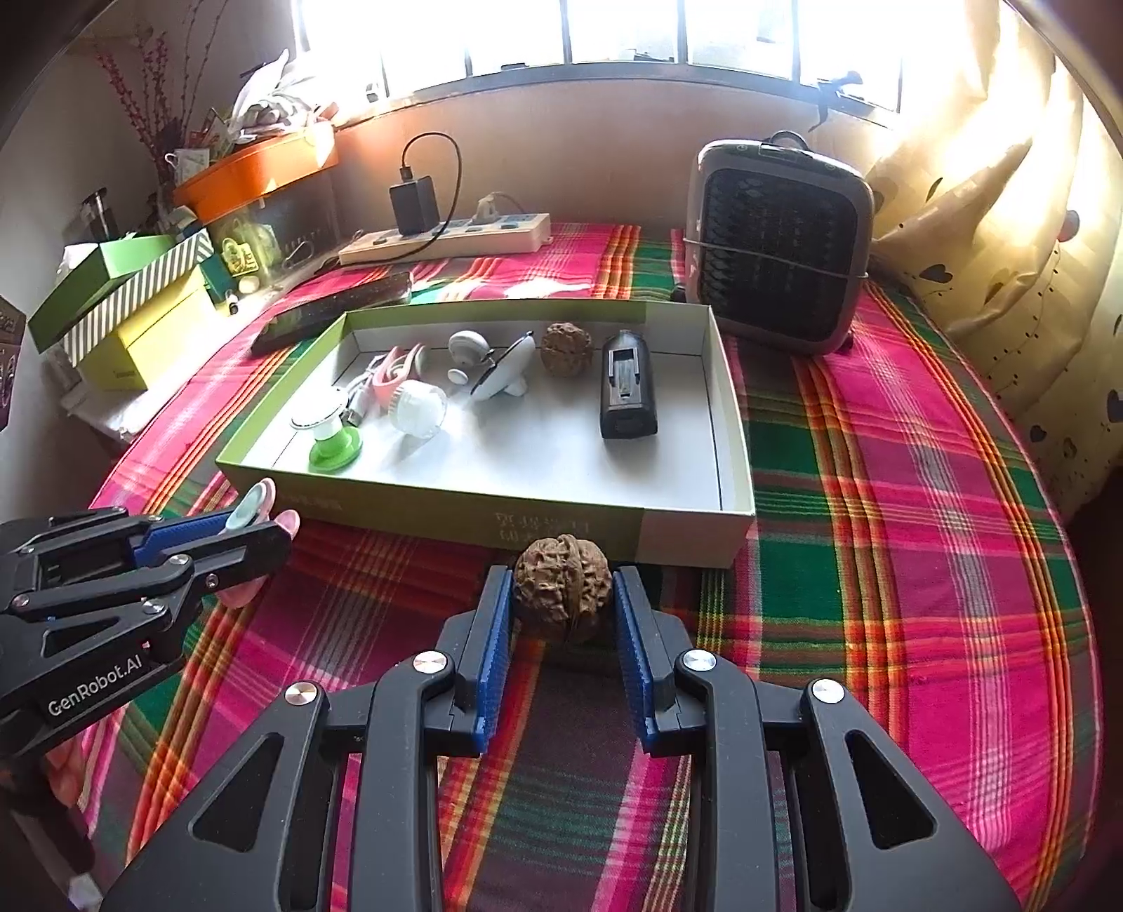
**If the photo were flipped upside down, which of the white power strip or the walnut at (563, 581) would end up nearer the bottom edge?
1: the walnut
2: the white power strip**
2

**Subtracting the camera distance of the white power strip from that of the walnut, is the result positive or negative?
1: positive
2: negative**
2

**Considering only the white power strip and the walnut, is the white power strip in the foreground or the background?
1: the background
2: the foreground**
1

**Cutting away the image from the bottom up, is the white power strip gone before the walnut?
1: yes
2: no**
2

